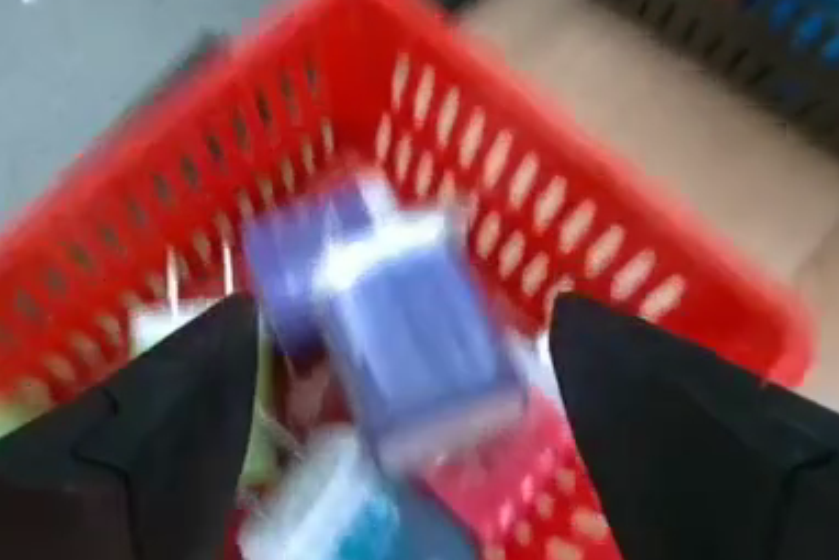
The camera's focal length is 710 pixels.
What 3D move, in the hand's own frame, puts the fingertips on the red bin at (508, 207)?
Options: 0.027 m left; 0.000 m up; 0.046 m forward | 0.027 m right; 0.000 m up; 0.046 m forward
Answer: 0.027 m right; 0.000 m up; 0.046 m forward
